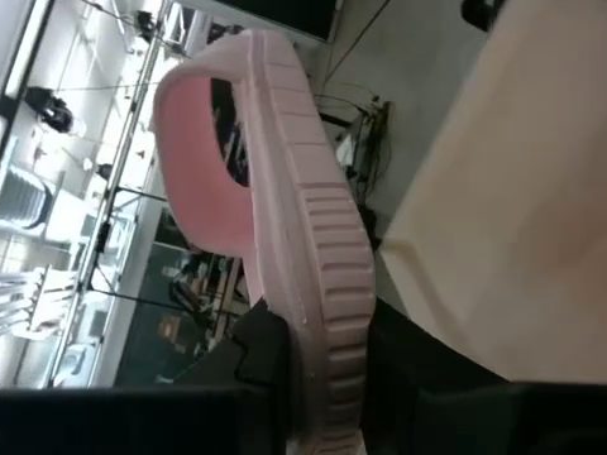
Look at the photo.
proximity winner pixel (402, 386) vs pixel (416, 201)	Pixel (402, 386)
pixel (381, 94) z-depth	329.4 cm
measured depth of pixel (256, 73)	11.0 cm
